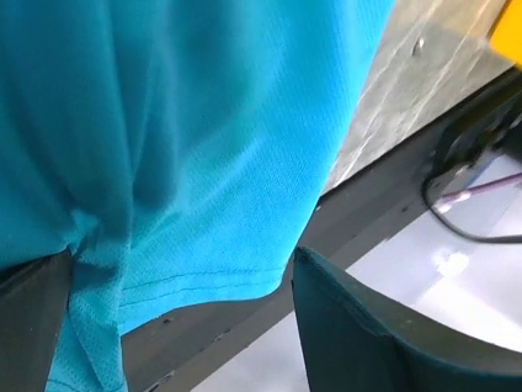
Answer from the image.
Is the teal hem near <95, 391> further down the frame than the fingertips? yes
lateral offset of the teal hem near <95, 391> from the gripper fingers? left 1.1 inches
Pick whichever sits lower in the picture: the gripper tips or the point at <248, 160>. the gripper tips
